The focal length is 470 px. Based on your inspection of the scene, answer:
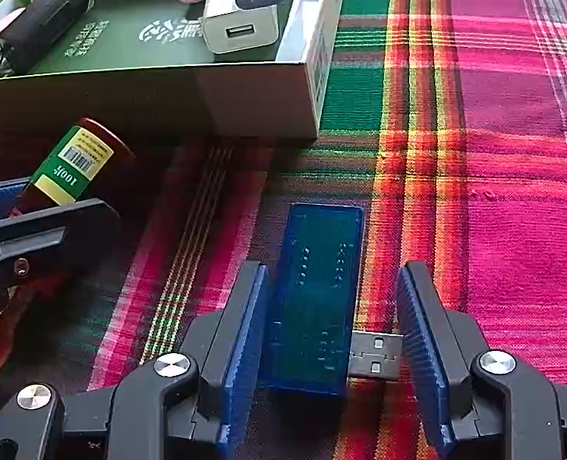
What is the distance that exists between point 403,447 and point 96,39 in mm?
245

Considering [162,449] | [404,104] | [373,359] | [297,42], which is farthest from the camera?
[297,42]

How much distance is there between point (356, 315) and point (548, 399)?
68 mm

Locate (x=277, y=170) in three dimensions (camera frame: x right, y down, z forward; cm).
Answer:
(-0.2, -2.1, 16.3)

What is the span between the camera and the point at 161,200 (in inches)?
6.52

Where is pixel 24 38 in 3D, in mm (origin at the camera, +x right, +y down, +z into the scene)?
(-147, -99, 215)

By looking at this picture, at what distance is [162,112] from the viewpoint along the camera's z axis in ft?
0.55

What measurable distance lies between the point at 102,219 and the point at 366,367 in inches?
3.49

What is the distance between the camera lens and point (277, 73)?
0.468 ft

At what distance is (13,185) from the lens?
0.15 metres

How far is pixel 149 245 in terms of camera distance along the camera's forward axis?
157mm

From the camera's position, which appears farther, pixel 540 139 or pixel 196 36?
pixel 196 36

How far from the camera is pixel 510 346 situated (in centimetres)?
11.6

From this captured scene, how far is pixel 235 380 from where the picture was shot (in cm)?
8.5

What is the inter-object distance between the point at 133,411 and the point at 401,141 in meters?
0.13

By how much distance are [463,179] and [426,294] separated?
6.0 centimetres

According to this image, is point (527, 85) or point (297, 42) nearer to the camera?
point (527, 85)

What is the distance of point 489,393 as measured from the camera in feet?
0.24

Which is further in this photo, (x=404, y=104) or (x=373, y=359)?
(x=404, y=104)

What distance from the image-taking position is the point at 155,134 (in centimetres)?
18.1

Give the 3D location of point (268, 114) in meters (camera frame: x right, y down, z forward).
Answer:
(-0.006, -0.040, 0.160)

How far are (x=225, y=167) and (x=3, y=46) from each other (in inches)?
6.45

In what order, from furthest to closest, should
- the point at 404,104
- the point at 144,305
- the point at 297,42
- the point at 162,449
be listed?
1. the point at 297,42
2. the point at 404,104
3. the point at 144,305
4. the point at 162,449
